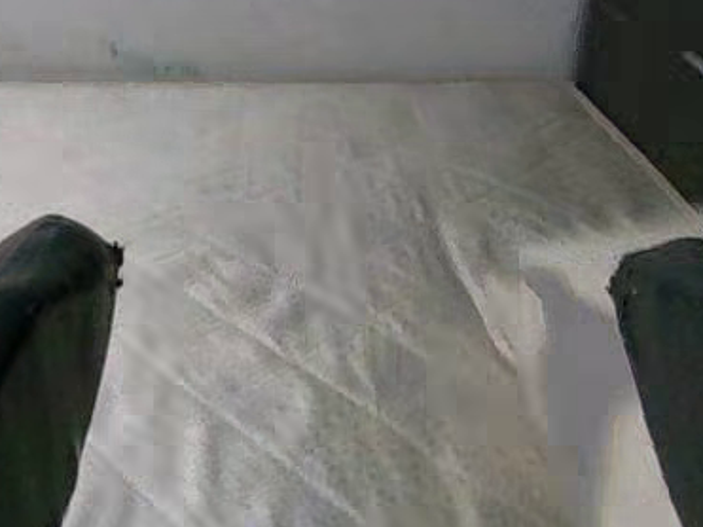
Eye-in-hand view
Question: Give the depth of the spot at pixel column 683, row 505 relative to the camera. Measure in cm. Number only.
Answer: 9.4

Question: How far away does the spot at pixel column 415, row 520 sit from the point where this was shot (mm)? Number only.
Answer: 584

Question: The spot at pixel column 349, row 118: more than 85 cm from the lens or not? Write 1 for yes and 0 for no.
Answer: 1

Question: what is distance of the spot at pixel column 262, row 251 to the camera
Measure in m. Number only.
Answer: 0.894

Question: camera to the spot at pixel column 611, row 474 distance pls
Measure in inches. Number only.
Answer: 19.3

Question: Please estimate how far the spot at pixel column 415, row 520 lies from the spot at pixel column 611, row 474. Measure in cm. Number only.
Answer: 15.7

